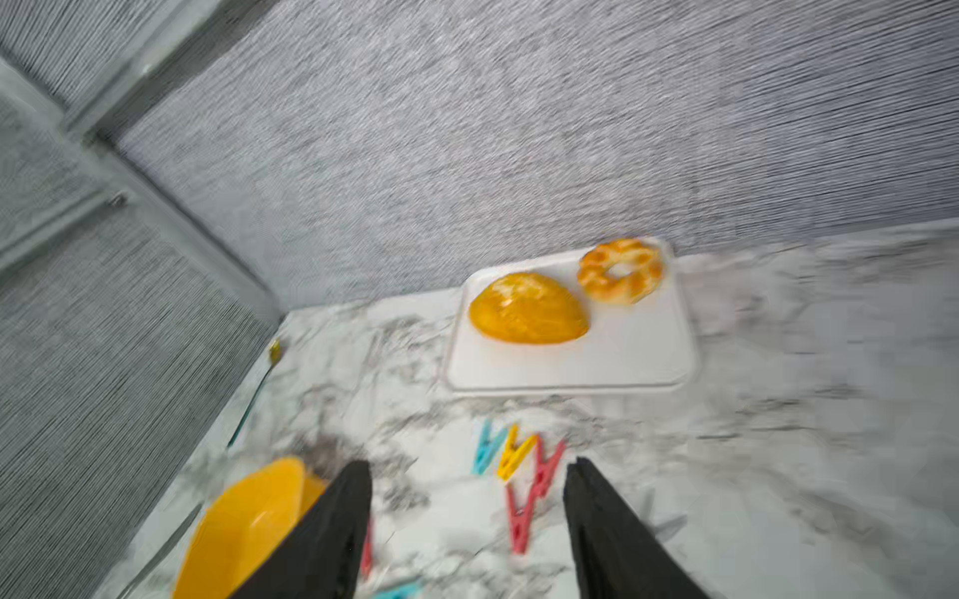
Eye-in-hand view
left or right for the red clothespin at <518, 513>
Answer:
right
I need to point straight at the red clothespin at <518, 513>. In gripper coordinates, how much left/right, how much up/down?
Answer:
right: 5 centimeters / down: 24 centimeters
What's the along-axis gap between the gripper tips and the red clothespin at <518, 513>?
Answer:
14 centimeters
